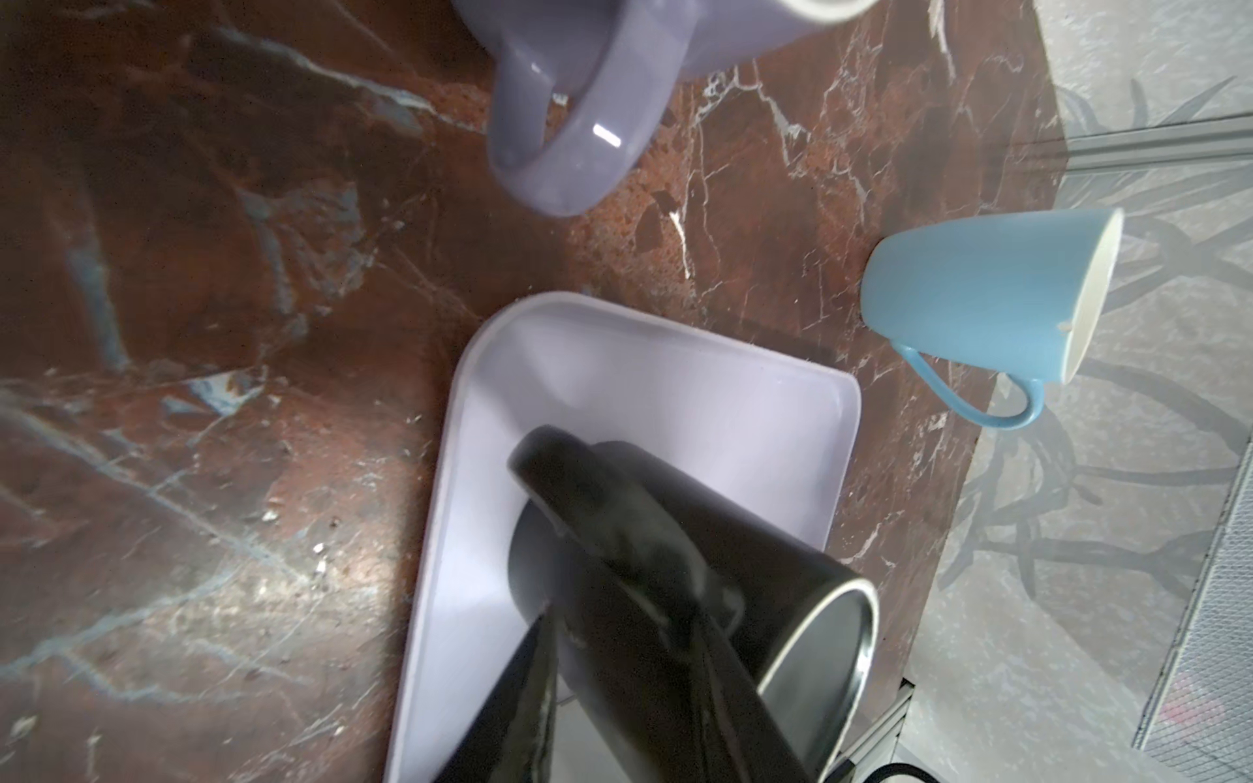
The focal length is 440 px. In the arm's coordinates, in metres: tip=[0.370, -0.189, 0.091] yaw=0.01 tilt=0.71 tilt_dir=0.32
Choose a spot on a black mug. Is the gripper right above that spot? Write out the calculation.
Black mug: at (633, 547)
Where the gripper would land: (488, 500)
Offset right in the picture ≈ 0.006 m
Offset up in the picture ≈ 0.015 m (measured parallel to the ground, though from here the point appears below the landing spot)
Picture right, in the arm's axes = (cos(yaw), sin(yaw)) = (cos(0.01), sin(0.01)) = (1.000, 0.010)
Picture up, in the arm's axes = (-sin(yaw), cos(yaw)) = (-0.010, 1.000)
Move = offset right × picture right + offset up × picture up = 0.006 × (1.000, 0.010) + 0.015 × (-0.010, 1.000) = (0.006, 0.015) m
Target = tip + move = (0.370, -0.189) + (0.006, 0.015) = (0.376, -0.174) m
Length of the move = √(0.006² + 0.015²) = 0.016 m
Lined up (within 0.02 m)? 0.016 < 0.02, so yes
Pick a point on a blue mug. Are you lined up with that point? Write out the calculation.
Blue mug: at (985, 291)
Where the gripper would land: (488, 500)
Offset right in the picture ≈ 0.243 m
Offset up in the picture ≈ 0.057 m
Picture right, in the arm's axes = (cos(yaw), sin(yaw)) = (cos(0.01), sin(0.01)) = (1.000, 0.010)
Picture up, in the arm's axes = (-sin(yaw), cos(yaw)) = (-0.010, 1.000)
Move = offset right × picture right + offset up × picture up = 0.243 × (1.000, 0.010) + 0.057 × (-0.010, 1.000) = (0.242, 0.059) m
Target = tip + move = (0.370, -0.189) + (0.242, 0.059) = (0.612, -0.130) m
Length of the move = √(0.242² + 0.059²) = 0.249 m
Lined up (within 0.02 m)? 0.249 ≥ 0.02, so no
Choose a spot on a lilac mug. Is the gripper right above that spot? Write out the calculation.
Lilac mug: at (611, 53)
Where the gripper would land: (488, 500)
Offset right in the picture ≈ 0.000 m
Offset up in the picture ≈ 0.103 m
Picture right, in the arm's axes = (cos(yaw), sin(yaw)) = (cos(0.01), sin(0.01)) = (1.000, 0.010)
Picture up, in the arm's axes = (-sin(yaw), cos(yaw)) = (-0.010, 1.000)
Move = offset right × picture right + offset up × picture up = 0.000 × (1.000, 0.010) + 0.103 × (-0.010, 1.000) = (-0.001, 0.103) m
Target = tip + move = (0.370, -0.189) + (-0.001, 0.103) = (0.369, -0.086) m
Length of the move = √((-0.001)² + 0.103²) = 0.103 m
Lined up (within 0.02 m)? 0.103 ≥ 0.02, so no
